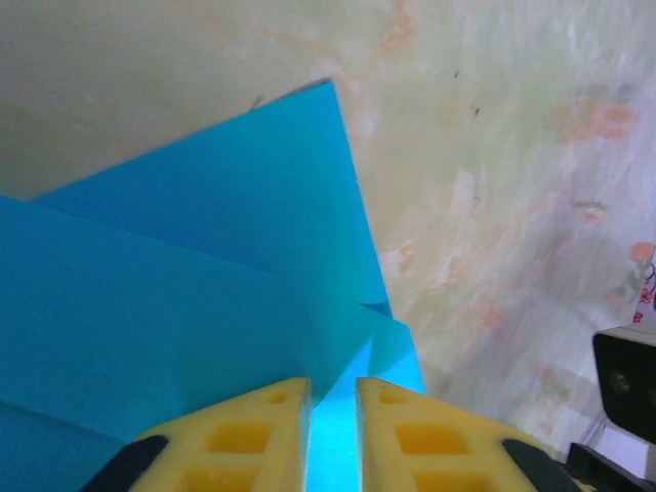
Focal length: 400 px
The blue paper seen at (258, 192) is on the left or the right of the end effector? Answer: left
